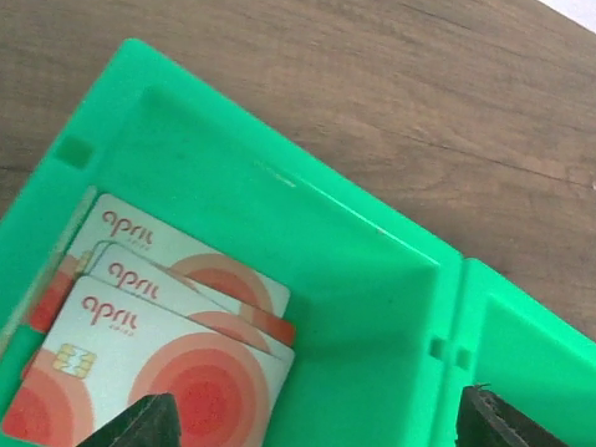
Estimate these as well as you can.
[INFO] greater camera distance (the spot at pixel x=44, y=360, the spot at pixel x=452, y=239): the spot at pixel x=452, y=239
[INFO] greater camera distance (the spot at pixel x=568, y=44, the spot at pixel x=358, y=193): the spot at pixel x=568, y=44
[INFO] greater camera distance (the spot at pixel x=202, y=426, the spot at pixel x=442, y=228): the spot at pixel x=442, y=228
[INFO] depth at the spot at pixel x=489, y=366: 8.2 in
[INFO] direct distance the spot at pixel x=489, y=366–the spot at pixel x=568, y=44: 13.5 in
